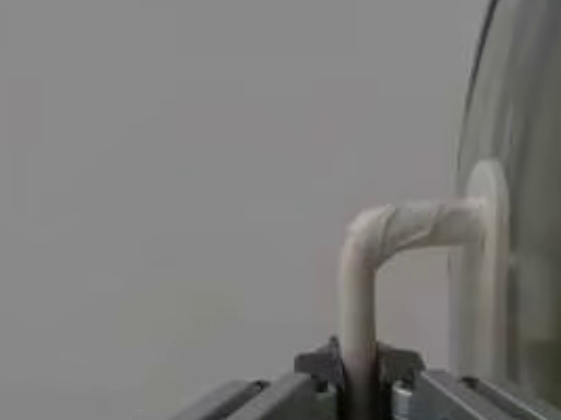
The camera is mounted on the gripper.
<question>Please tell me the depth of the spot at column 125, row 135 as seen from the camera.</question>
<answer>Somewhere near 50.2 cm.</answer>
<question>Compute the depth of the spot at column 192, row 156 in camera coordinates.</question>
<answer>Roughly 50.2 cm from the viewpoint.</answer>
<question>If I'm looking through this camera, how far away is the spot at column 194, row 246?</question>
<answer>That's 49.7 cm.</answer>
